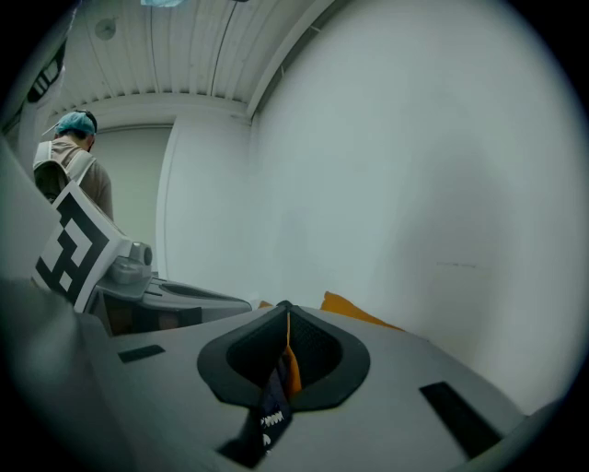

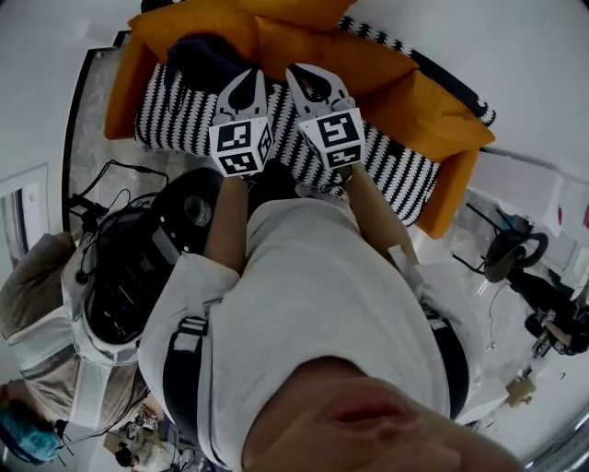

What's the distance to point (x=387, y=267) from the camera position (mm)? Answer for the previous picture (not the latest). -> 366 millimetres.
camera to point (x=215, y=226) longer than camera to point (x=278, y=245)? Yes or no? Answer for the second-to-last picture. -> Yes.
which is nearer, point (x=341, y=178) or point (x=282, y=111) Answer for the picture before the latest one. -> Point (x=341, y=178).
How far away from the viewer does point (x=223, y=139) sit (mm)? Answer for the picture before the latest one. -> 1283 millimetres.
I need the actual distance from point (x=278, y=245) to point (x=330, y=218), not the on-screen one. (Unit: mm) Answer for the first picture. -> 472 millimetres.
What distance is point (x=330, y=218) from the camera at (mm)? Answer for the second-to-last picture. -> 567 millimetres.
